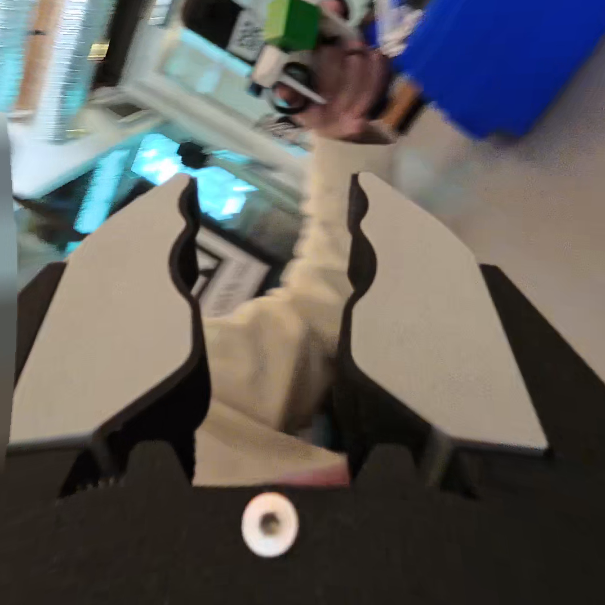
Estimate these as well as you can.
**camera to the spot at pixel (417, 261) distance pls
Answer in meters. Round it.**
It's about 0.09 m away.

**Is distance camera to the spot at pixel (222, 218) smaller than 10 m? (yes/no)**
yes

